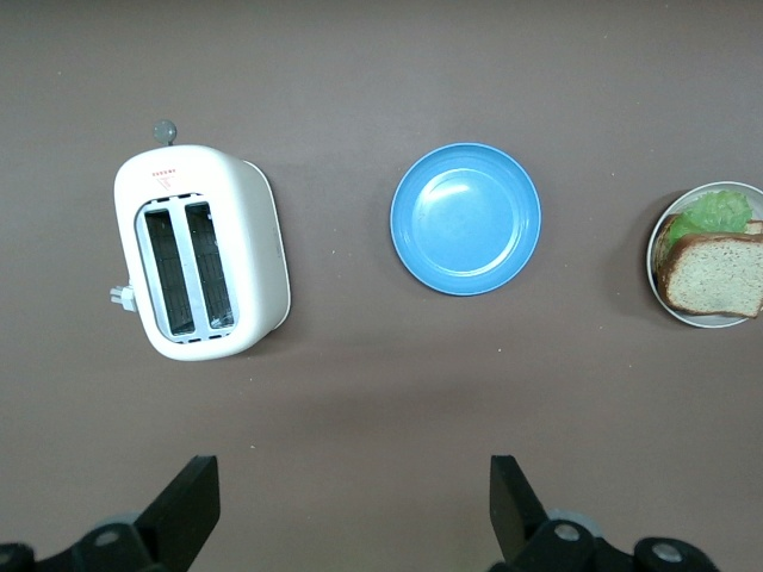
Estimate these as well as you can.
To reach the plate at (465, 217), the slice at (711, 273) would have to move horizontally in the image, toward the left.
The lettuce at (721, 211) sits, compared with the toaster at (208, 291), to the right in the photo.
